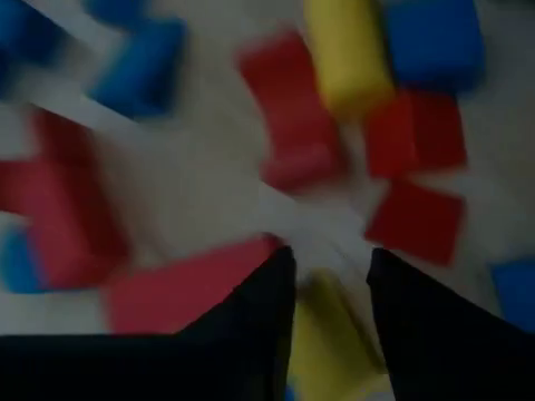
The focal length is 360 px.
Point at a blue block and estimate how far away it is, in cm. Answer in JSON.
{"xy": [436, 48], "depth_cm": 12.9}
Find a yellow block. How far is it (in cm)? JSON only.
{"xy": [342, 20], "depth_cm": 14.3}
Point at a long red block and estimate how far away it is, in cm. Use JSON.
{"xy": [158, 300], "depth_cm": 16.5}
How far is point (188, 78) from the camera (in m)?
0.20
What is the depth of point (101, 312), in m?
0.19
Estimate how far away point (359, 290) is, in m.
0.15
